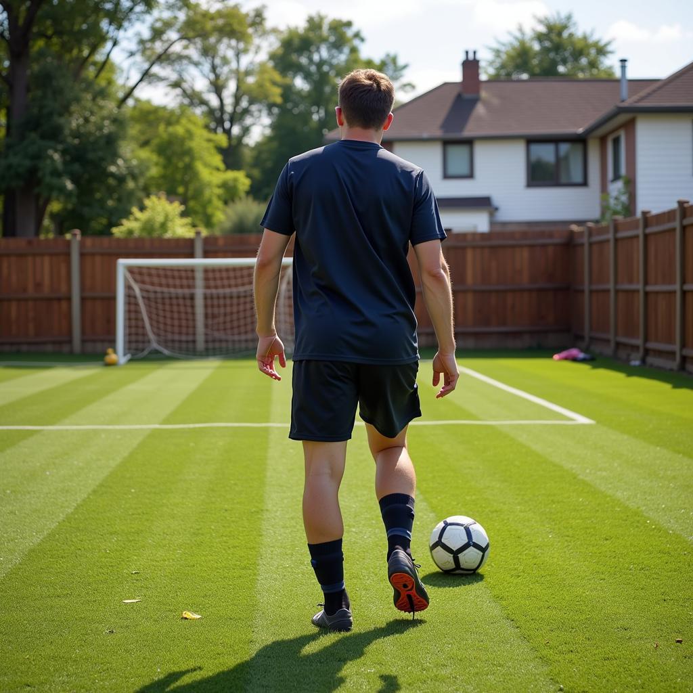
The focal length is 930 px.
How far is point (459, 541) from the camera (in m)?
4.355
